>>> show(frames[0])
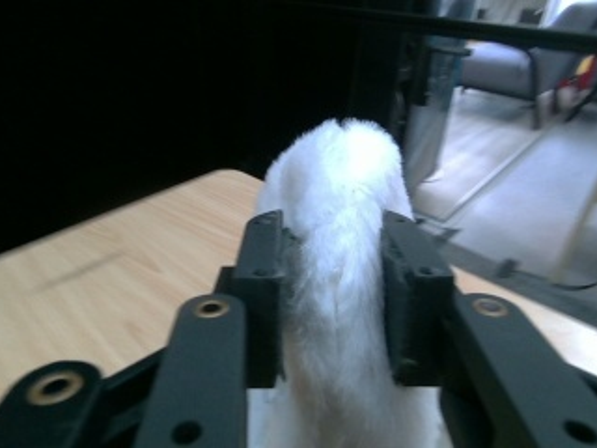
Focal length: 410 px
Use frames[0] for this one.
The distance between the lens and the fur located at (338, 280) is 0.09 m.
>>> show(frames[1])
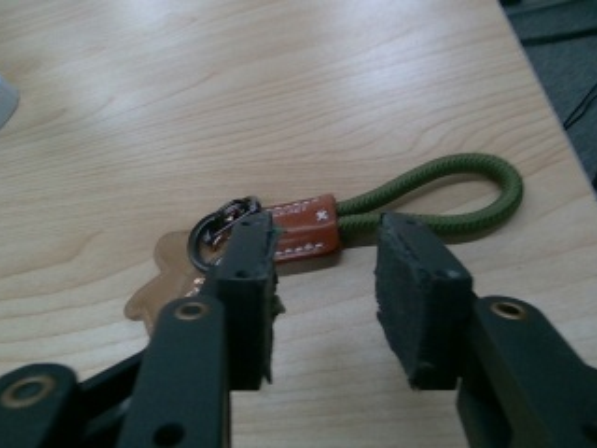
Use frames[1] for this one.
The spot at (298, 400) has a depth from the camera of 0.13 m.
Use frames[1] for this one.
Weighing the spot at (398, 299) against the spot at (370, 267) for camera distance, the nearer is the spot at (398, 299).
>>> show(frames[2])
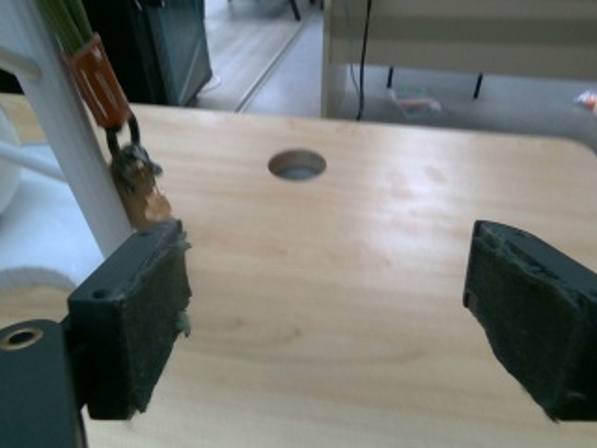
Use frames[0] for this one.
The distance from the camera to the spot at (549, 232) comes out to 1.70 m.
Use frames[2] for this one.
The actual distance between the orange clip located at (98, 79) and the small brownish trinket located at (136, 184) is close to 0.06 m.
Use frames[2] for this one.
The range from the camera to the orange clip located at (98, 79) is 0.17 m.
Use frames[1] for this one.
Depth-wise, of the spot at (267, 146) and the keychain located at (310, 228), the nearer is the keychain located at (310, 228).
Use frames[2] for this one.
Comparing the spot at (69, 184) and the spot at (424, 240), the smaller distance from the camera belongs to the spot at (69, 184).
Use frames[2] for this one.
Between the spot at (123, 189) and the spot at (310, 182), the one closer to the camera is the spot at (123, 189).
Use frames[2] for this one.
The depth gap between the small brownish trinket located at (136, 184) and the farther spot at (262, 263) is 0.05 m.
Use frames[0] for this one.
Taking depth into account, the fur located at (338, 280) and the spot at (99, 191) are 1.08 m apart.
